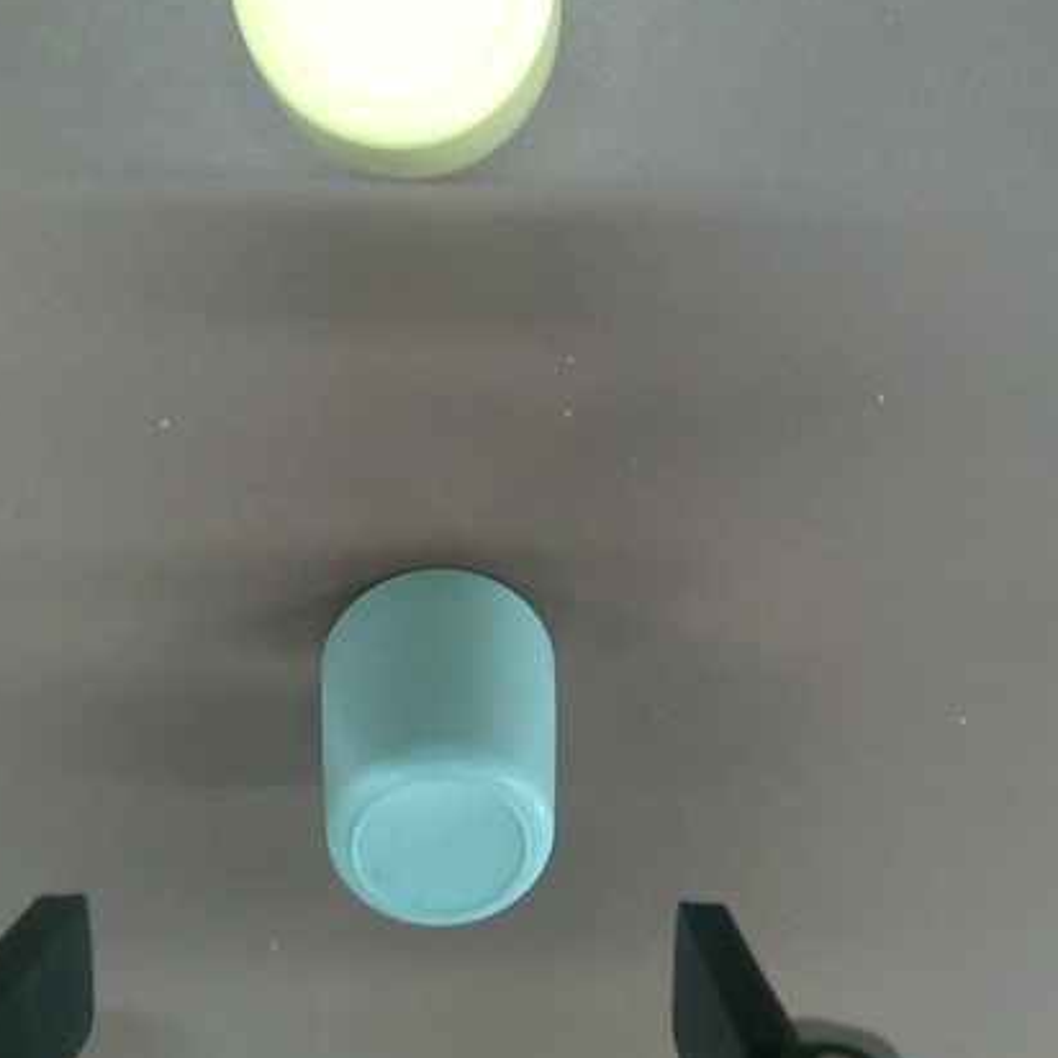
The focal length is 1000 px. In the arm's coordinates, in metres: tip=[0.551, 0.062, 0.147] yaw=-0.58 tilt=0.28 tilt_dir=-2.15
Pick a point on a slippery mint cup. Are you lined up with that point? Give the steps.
Slippery mint cup: pixel (437, 743)
Spot straight below the gripper: (416, 579)
Error right in the image ≈ 0.006 m
Error up in the image ≈ -0.013 m
Image right, in the arm's axes = (cos(yaw), sin(yaw)) = (cos(-0.58), sin(-0.58)) = (0.836, -0.548)
Image up, in the arm's axes = (-sin(yaw), cos(yaw)) = (0.548, 0.836)
Move = error right × image right + error up × image up = 0.006 × (0.836, -0.548) + (-0.013) × (0.548, 0.836) = (-0.002, -0.014) m
New position = tip + move = (0.551, 0.062) + (-0.002, -0.014) = (0.549, 0.048) m
Distance to move = √((-0.002)² + (-0.014)²) = 0.014 m
Lined up (within 0.02 m)? 0.014 < 0.02, so yes
